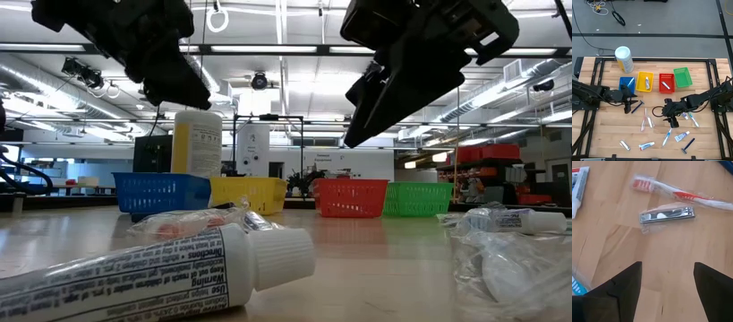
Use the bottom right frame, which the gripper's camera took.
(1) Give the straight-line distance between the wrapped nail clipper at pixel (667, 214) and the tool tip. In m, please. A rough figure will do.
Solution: 0.11 meters
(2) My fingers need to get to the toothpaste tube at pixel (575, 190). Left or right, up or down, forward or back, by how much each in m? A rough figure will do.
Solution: Left by 0.13 meters, up by 0.05 meters, forward by 0.14 meters
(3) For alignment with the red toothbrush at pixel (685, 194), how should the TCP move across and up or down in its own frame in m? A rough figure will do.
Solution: Right by 0.03 meters, up by 0.05 meters
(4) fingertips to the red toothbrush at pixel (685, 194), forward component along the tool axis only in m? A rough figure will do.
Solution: 0.13 meters
